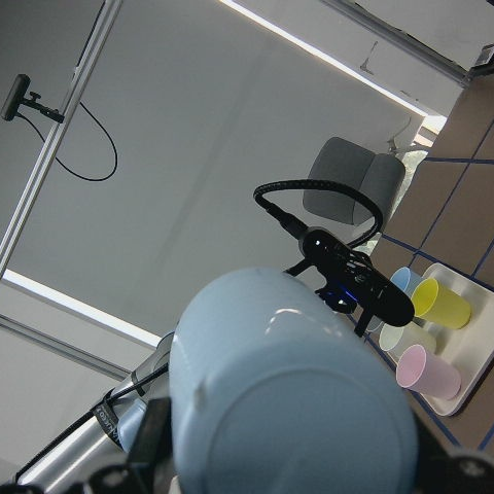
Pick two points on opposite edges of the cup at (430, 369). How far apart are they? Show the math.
Actual size: about 6.6 cm
Endpoints: (423, 393), (435, 355)
Size in pixels = sqrt((435 - 423)^2 + (393 - 355)^2) = 40 px
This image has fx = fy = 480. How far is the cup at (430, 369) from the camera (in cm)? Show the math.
Distance = focal length * actual size / size in pixels = 480 * 6.6 / 40 = 79.2 cm
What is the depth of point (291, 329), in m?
0.123
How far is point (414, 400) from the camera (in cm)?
89.5
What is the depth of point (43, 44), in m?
2.224
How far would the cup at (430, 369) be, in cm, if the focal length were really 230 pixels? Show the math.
Distance = focal length * actual size / size in pixels = 230 * 6.6 / 40 = 38.0 cm
